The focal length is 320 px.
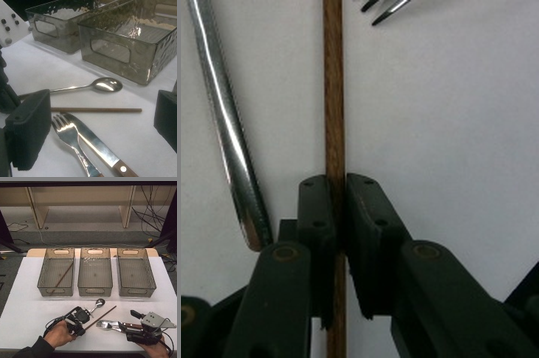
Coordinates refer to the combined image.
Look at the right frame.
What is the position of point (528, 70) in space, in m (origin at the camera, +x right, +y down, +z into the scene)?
(0.055, -0.036, 0.118)

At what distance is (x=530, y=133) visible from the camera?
0.394ft

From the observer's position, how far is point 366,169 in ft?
0.353

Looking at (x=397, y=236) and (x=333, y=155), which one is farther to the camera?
(x=333, y=155)

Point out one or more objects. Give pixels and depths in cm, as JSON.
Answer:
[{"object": "brown wooden chopstick", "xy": [335, 112], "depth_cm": 10.4}]

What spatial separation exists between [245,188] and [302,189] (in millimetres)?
25

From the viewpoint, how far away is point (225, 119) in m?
0.098

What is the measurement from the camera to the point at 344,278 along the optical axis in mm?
94

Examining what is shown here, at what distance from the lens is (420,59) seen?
0.361 feet

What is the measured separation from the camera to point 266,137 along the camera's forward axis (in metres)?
0.102

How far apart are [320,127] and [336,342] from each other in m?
0.067

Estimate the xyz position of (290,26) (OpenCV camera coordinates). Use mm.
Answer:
(-22, -49, 100)

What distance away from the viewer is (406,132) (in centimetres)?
11.1

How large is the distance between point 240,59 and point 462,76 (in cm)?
7.3

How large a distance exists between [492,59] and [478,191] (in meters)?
0.044

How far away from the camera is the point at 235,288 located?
0.104 meters

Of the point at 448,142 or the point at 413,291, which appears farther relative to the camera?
the point at 448,142

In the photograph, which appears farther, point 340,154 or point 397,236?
point 340,154
